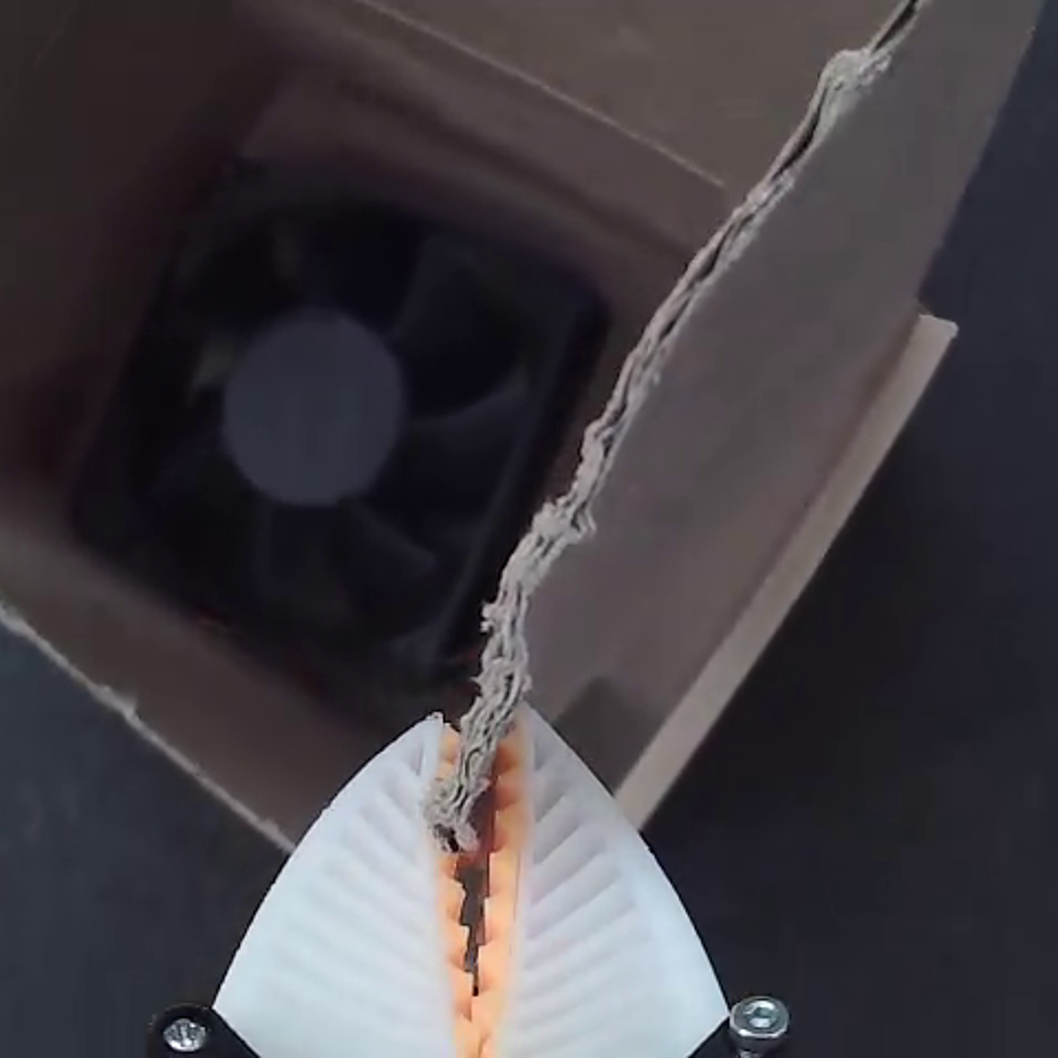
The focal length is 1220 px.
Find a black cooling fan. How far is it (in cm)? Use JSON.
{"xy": [336, 452], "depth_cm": 25.5}
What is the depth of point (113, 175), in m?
0.249
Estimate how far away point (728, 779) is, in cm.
25.8
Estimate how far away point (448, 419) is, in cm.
25.3
